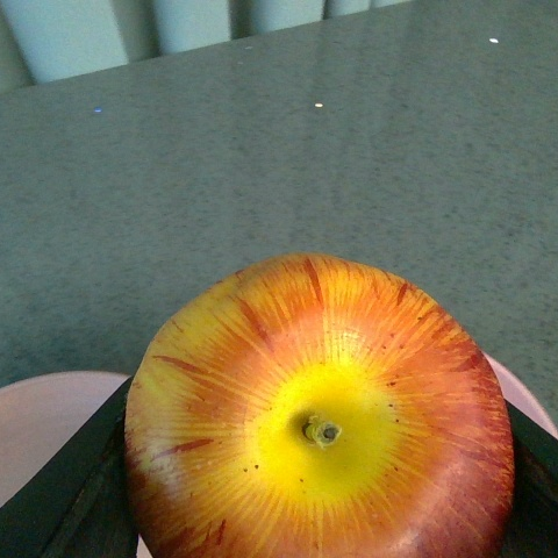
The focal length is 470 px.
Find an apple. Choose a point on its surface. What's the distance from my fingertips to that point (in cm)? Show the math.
Where the fingertips would meet: at (291, 383), depth ≈ 10.2 cm
Apple: at (316, 413), depth ≈ 7.3 cm
Ahead = object depth - fingertip depth = 7.3 - 10.2 = -2.9 cm
Right of the fingertips ≈ 0.2 cm
Down from the fingertips ≈ -0.1 cm
Distance = √(ahead² + right² + down²) = √((-2.9)² + 0.2² + (-0.1)²) = 2.9 cm
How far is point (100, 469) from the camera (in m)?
0.069
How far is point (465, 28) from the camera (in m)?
0.503
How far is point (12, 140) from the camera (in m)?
0.393
